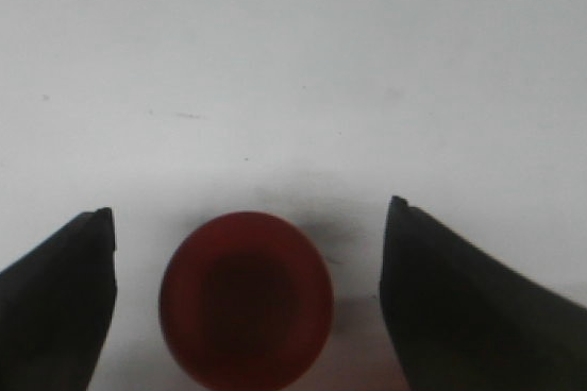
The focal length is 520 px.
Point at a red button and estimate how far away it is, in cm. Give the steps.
Position in the image: (246, 291)
Endpoints: (160, 304), (332, 304)
Size in pixels = 332 - 160 = 172 px
Physical size ≈ 3.7 cm
Depth = focal length * physical size / size in pixels = 520 * 3.7 / 172 = 11.2 cm
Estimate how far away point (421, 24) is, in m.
0.208
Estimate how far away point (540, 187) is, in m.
0.195
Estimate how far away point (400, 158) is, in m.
0.194
